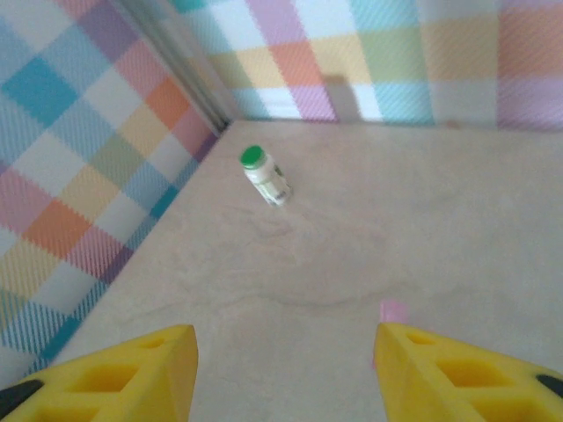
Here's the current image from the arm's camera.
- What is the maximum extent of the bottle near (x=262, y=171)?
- about 113 millimeters
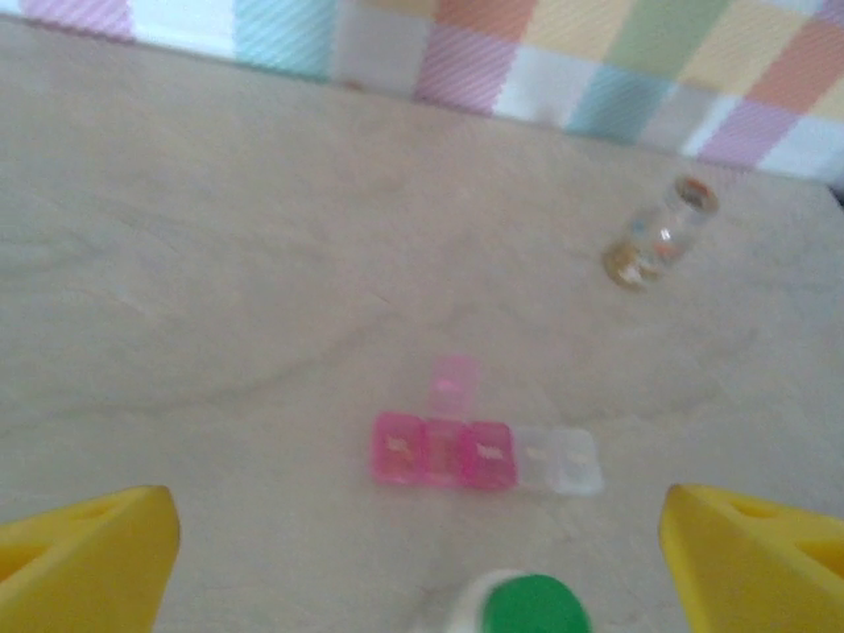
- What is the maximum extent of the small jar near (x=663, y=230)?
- about 103 millimeters
